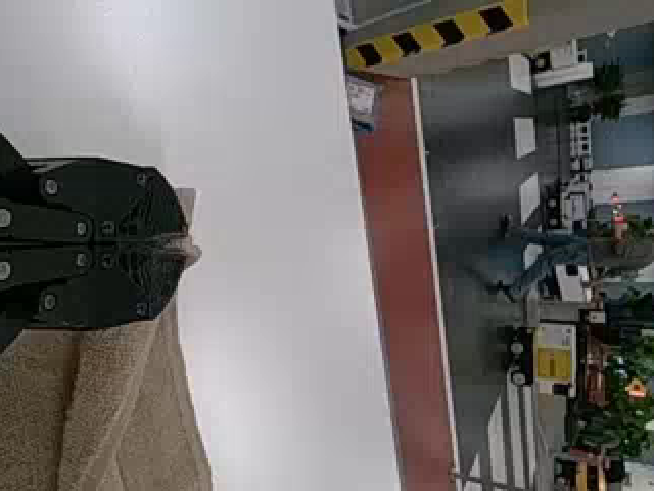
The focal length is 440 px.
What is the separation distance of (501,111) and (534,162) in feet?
8.159

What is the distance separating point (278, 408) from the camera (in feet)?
1.225

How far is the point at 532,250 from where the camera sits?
6.910 m

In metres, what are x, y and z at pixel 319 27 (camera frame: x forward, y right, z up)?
(0.433, -0.007, 0.214)

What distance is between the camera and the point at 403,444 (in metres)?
2.630

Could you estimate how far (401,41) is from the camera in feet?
6.344

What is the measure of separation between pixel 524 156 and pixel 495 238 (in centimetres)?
233.7

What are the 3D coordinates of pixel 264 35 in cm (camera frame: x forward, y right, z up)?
(36.6, -5.1, 17.4)

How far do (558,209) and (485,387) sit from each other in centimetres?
578.2

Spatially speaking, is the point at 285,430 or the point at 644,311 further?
the point at 644,311

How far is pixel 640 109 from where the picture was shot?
12.489 meters

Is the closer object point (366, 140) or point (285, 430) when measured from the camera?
point (285, 430)

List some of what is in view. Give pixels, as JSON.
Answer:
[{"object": "towel", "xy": [123, 408]}]

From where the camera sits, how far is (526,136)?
676.5 cm

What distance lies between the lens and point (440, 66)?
2391 millimetres

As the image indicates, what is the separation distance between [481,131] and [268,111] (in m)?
4.489

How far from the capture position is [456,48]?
2.015 metres

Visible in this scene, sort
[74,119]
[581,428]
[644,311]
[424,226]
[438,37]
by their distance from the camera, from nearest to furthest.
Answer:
[74,119]
[438,37]
[424,226]
[644,311]
[581,428]
